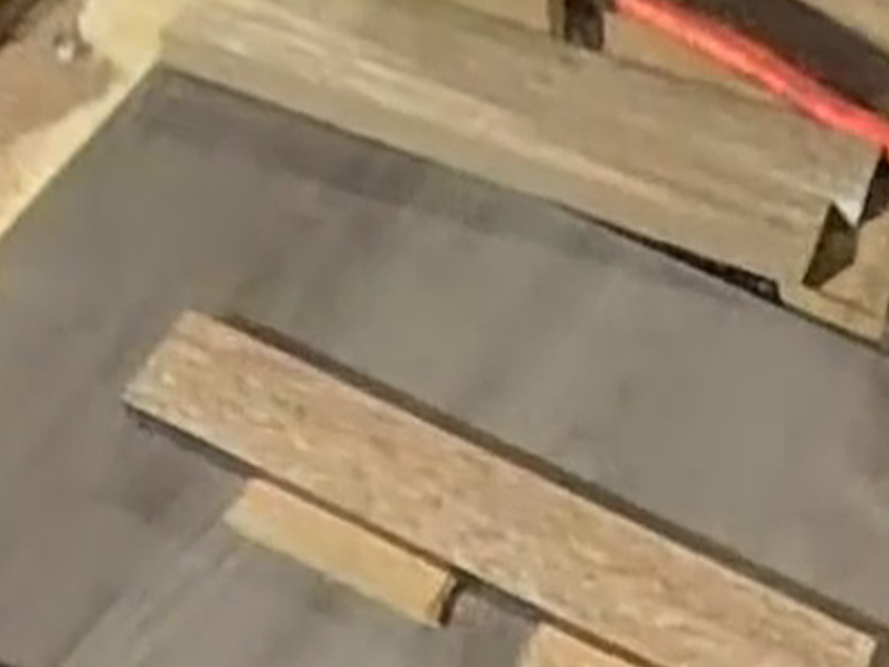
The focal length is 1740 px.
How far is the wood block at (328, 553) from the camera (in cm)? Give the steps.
Edges: (235, 499), (452, 608)
Actual size ~ 9.7 cm
Apparent size = sqrt((452 - 235)**2 + (608 - 499)**2) = 243 px
Distance = focal length * actual size / apparent size = 1740 * 9.7 / 243 = 69.5 cm
